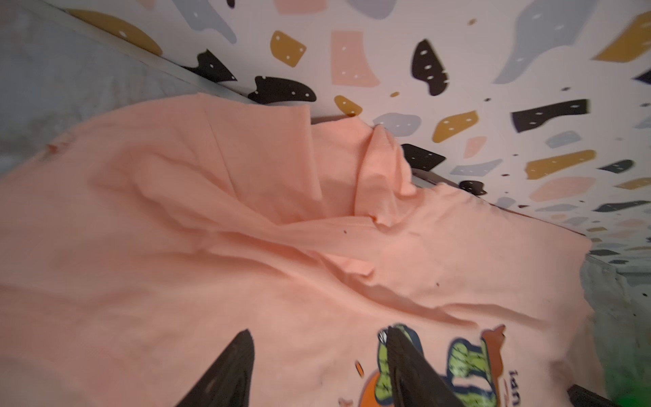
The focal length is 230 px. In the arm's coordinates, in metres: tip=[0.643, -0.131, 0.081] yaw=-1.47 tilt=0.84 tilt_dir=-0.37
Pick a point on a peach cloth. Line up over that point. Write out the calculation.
Peach cloth: pixel (206, 218)
Going straight down, the gripper lands at: (277, 321)
Offset right in the image ≈ -0.047 m
Offset up in the image ≈ 0.058 m
Image right, in the arm's axes = (cos(yaw), sin(yaw)) = (cos(-1.47), sin(-1.47)) = (0.101, -0.995)
Image up, in the arm's axes = (-sin(yaw), cos(yaw)) = (0.995, 0.101)
Move = offset right × image right + offset up × image up = -0.047 × (0.101, -0.995) + 0.058 × (0.995, 0.101) = (0.053, 0.053) m
New position = tip + move = (0.643, -0.131) + (0.053, 0.053) = (0.696, -0.078) m
Distance to move = √(0.053² + 0.053²) = 0.075 m
Lined up to begin with (within 0.02 m)? 0.075 ≥ 0.02, so no
